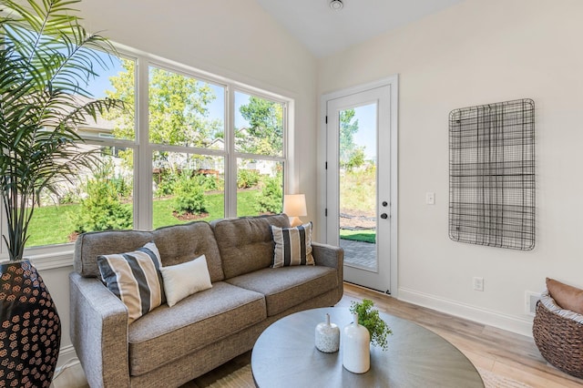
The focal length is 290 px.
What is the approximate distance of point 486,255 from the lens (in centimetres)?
267

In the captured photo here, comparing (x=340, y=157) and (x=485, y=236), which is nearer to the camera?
(x=485, y=236)

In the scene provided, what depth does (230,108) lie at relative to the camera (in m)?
3.11

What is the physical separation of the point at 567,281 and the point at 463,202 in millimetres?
937

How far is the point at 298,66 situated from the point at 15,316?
3.52 meters

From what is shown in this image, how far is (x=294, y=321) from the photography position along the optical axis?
1674mm

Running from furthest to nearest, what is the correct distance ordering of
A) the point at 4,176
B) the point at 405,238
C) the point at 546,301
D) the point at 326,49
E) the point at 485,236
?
the point at 326,49 > the point at 405,238 > the point at 485,236 > the point at 546,301 > the point at 4,176

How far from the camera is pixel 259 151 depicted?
11.4 feet

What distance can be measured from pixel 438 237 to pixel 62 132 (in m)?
3.14

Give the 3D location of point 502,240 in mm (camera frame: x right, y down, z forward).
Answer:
(1843, 410, 2574)

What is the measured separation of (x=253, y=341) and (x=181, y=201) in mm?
1413

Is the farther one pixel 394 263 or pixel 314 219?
pixel 314 219

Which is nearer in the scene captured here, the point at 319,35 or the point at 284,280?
the point at 284,280

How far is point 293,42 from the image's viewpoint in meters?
3.68

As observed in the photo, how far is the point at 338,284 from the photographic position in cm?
275

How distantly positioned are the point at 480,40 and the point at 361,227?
2.18 m

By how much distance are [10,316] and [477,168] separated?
336 centimetres

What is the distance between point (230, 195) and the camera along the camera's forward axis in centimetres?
314

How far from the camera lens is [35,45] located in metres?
1.58

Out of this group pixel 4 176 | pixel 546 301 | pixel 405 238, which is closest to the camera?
pixel 4 176

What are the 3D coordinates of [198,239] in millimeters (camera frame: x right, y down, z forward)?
(-754, 364, 2377)

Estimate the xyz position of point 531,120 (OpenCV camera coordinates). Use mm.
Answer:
(1974, -603, 2422)

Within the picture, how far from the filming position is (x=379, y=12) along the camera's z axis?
3.06m
